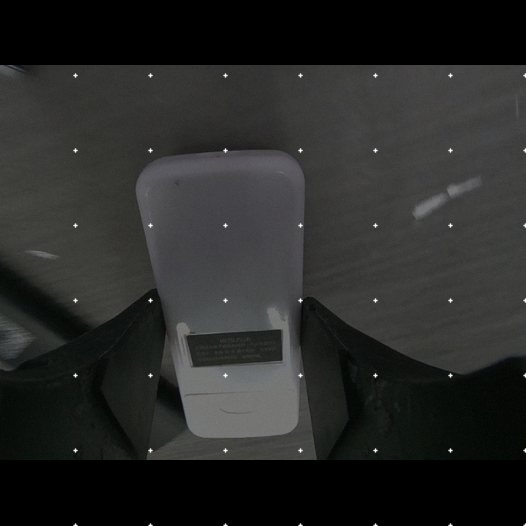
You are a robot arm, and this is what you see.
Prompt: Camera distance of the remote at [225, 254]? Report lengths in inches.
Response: About 4.7in from the camera.

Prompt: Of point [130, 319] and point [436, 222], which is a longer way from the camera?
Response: Point [436, 222] is the farther one.

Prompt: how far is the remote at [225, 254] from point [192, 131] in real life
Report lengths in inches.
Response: Looks like 1.8in.

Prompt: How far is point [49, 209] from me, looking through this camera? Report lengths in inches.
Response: It's 5.4in away.

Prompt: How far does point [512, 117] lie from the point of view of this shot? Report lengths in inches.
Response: Close to 5.1in.

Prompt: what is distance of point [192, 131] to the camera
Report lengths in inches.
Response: Estimated at 5.0in.

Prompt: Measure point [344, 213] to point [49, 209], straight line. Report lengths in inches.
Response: 4.7in or so.

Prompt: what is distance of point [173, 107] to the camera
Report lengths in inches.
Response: It's roughly 4.8in from the lens.

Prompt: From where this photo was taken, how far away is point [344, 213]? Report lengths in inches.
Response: About 5.6in.

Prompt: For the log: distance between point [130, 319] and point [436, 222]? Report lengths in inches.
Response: Roughly 4.8in.

